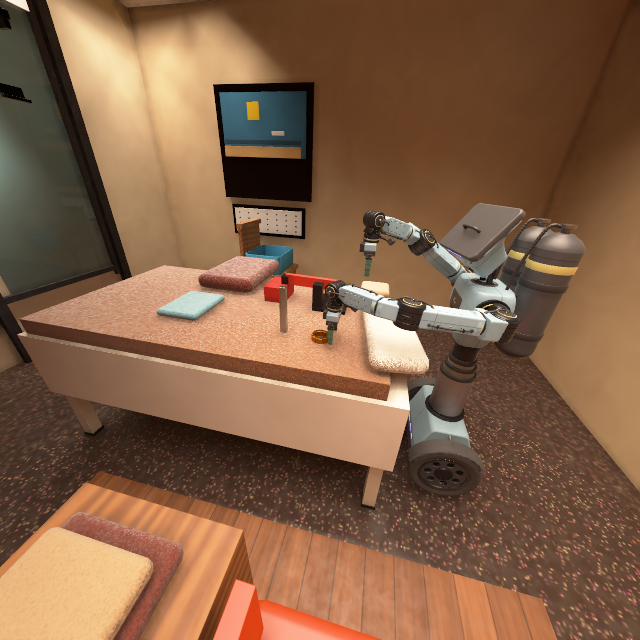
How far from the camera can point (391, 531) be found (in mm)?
1213

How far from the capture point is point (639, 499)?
1.39m

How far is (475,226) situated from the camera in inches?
38.62

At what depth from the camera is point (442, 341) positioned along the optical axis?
2.72 meters

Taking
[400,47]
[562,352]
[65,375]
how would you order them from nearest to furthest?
[65,375], [562,352], [400,47]

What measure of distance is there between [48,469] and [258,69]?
3.57 metres

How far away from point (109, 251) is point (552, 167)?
4.38 m

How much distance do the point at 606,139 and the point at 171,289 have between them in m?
3.30

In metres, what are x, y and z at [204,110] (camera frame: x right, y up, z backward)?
(-1.253, 2.273, -2.836)

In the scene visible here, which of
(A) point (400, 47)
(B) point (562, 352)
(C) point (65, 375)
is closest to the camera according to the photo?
(C) point (65, 375)

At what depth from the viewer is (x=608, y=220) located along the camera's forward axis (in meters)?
1.85

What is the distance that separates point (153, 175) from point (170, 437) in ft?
10.10

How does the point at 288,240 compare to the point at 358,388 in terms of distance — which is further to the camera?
the point at 288,240

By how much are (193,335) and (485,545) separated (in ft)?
5.29

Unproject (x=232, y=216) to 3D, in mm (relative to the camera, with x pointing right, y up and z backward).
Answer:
(-1106, 1308, -3303)

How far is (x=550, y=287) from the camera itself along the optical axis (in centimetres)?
90.0

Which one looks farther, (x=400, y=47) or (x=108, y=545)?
(x=400, y=47)

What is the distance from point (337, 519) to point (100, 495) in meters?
0.99

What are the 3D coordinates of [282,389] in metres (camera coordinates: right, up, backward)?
(-0.146, -0.270, -1.016)

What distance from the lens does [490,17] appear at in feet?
6.87

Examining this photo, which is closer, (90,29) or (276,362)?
(276,362)

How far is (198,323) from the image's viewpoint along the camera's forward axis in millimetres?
1242

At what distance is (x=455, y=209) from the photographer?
274.1 cm
